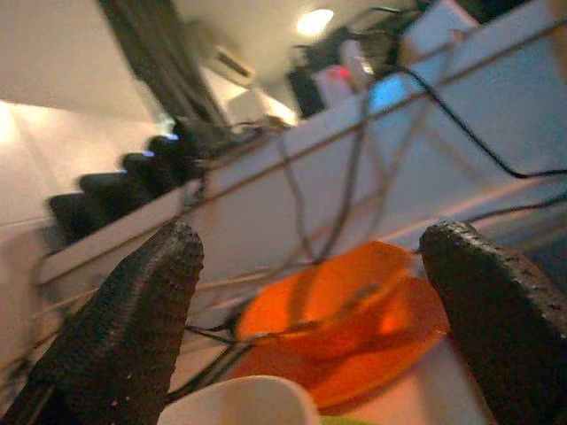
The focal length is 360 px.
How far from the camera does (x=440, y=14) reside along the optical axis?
1.341 ft

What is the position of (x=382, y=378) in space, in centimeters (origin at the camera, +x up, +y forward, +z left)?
(-12.1, 25.7, -7.0)

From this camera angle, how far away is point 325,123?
1.560ft

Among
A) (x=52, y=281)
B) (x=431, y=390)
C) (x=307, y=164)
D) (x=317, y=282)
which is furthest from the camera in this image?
(x=52, y=281)

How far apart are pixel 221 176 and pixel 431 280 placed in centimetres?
45.2

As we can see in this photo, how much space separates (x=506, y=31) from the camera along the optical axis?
0.416 meters

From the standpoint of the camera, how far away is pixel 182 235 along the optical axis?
0.299 ft

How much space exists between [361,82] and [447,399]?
398mm

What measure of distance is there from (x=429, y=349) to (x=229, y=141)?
1.092ft

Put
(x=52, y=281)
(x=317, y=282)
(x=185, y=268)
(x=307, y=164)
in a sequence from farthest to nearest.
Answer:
1. (x=52, y=281)
2. (x=307, y=164)
3. (x=317, y=282)
4. (x=185, y=268)

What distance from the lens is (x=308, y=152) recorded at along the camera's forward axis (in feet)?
1.598

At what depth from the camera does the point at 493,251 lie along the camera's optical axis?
0.073 metres

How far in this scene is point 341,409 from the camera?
0.256 meters

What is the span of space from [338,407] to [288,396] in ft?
0.327

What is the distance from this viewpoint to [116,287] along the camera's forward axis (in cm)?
6.9

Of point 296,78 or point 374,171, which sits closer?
point 374,171

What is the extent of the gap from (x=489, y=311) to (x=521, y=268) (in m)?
0.011

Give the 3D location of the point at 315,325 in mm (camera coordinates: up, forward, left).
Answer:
(-90, 282, -24)

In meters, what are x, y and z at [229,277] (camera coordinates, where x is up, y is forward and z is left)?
(-0.102, 0.549, 0.085)

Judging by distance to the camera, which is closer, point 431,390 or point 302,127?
point 431,390

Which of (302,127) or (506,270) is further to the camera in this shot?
(302,127)

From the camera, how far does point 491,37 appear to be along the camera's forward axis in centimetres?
42.0
